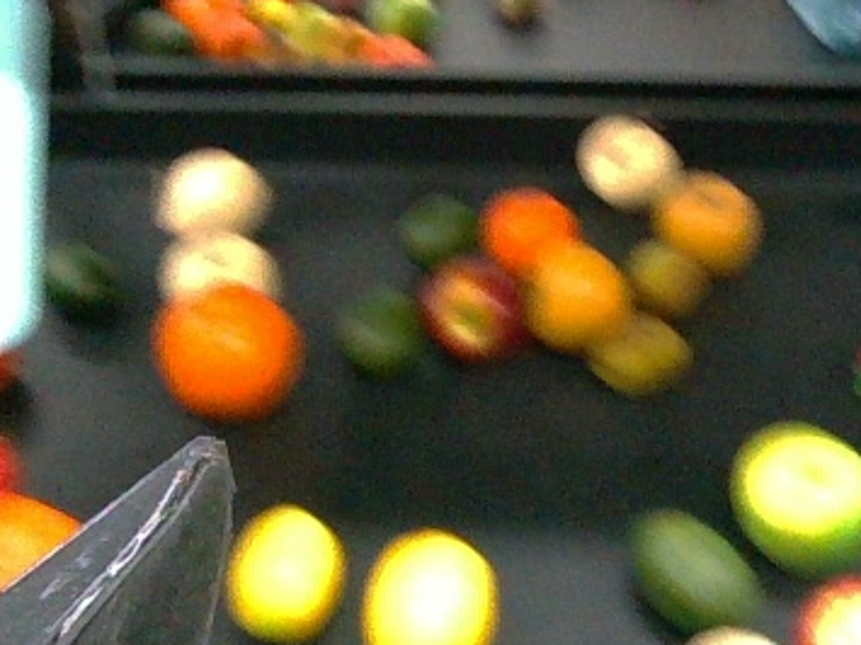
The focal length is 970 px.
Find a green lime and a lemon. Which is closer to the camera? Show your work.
Green lime: at (435, 229), depth ≈ 87.7 cm
Lemon: at (430, 592), depth ≈ 52.8 cm
Depths: 52.8 < 87.7
Closer: lemon
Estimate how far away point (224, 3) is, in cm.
127.8
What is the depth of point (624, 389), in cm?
74.3
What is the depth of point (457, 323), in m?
0.758
